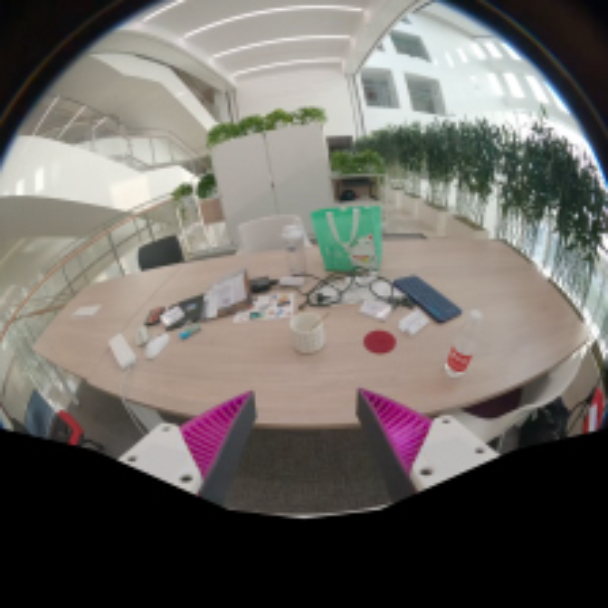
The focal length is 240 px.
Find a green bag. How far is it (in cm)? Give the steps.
Pixel: (346, 237)
Edge pixels: (318, 240), (381, 240)
Span in pixels = 381 - 318 = 63 px
Real span ~ 24.3 cm
Depth = focal length * real span / span in pixels = 240 * 24.3 / 63 = 92.6 cm
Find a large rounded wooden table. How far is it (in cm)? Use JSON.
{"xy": [164, 381], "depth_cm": 56.8}
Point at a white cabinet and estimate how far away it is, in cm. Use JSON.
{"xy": [272, 175], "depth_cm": 271.8}
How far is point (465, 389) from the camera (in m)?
0.43
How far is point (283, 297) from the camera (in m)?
0.86
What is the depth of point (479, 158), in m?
1.73
